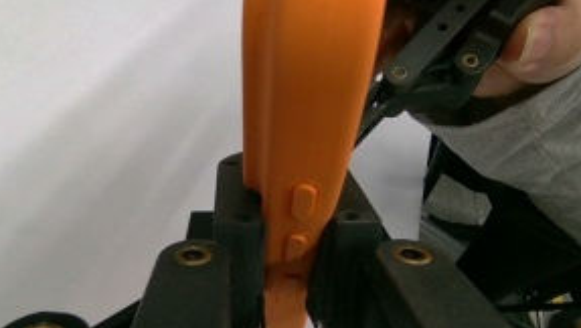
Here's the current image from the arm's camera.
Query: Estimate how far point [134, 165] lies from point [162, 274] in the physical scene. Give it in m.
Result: roughly 0.209 m
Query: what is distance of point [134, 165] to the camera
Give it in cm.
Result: roughly 26.2 cm
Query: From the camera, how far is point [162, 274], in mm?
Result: roughly 68 mm
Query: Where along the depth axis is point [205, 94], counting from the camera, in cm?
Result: roughly 33.3 cm
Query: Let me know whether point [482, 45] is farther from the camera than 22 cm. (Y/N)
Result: N
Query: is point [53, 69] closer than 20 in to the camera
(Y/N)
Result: Y
